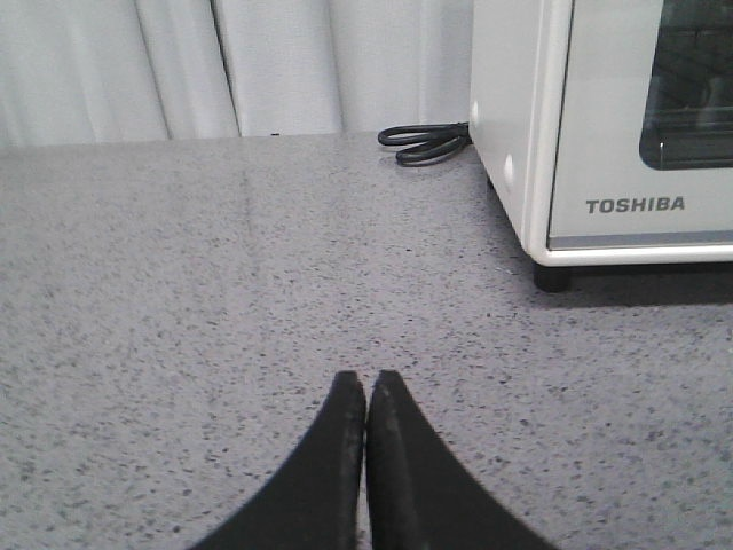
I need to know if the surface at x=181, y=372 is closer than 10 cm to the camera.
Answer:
No.
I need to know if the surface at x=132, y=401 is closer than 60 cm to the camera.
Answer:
Yes.
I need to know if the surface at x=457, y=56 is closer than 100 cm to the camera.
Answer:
Yes.
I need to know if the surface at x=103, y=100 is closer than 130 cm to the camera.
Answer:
Yes.
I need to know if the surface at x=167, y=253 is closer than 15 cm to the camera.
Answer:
No.
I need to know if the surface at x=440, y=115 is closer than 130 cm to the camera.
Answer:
Yes.
